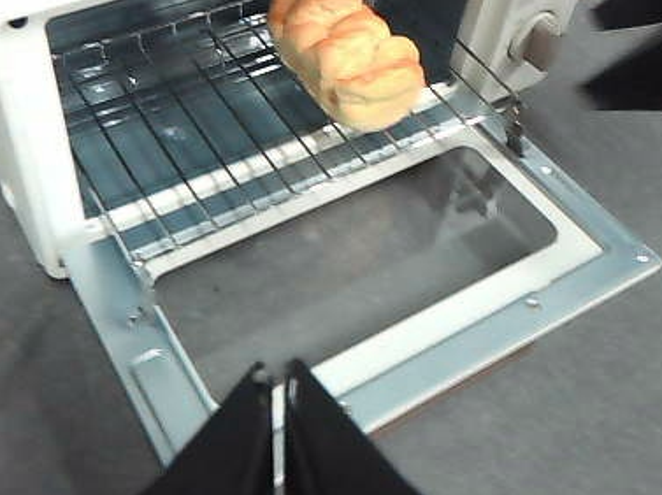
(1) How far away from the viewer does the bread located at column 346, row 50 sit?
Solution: Around 42.0 centimeters
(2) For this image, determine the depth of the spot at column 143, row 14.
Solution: Around 52.6 centimeters
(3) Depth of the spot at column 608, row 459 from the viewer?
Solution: Around 42.6 centimeters
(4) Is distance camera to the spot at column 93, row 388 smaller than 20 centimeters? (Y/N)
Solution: N
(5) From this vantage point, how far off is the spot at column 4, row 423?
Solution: Around 39.9 centimeters
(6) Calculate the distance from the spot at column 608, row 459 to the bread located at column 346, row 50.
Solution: Around 25.0 centimeters
